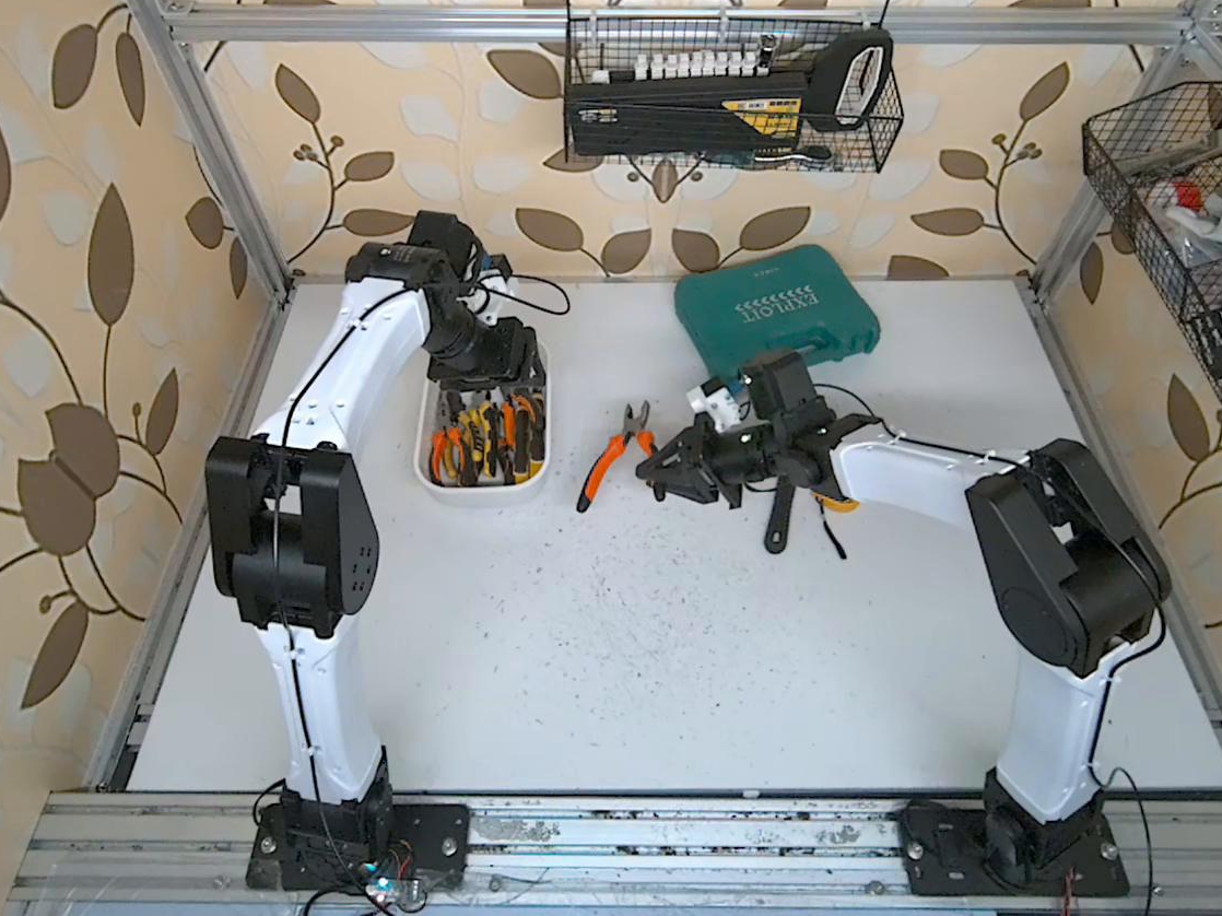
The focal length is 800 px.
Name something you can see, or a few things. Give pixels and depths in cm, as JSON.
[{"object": "black yellow tool case", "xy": [611, 117], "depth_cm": 84.6}, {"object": "aluminium front rail", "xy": [78, 849], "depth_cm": 76.6}, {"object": "green plastic tool case", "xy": [794, 306], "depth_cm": 113.3}]
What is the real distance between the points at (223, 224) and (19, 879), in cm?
77.5
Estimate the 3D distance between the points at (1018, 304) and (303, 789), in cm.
111.2
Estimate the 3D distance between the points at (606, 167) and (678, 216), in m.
0.135
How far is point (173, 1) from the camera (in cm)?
92.1
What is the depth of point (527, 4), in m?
0.931
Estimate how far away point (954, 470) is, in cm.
59.0
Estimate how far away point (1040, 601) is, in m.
0.514
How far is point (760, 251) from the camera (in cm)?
122.2
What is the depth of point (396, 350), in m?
0.627
